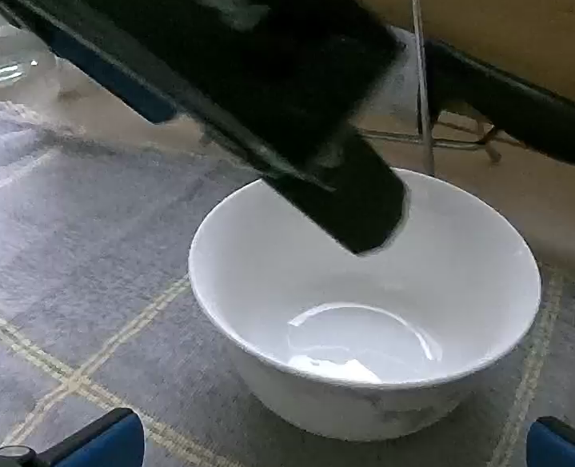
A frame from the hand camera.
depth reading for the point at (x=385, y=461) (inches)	7
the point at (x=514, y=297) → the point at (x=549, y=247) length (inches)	5
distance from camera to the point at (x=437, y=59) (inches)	11
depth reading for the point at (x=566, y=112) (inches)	10
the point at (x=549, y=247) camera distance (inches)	11
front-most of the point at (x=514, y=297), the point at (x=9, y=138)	point at (x=514, y=297)
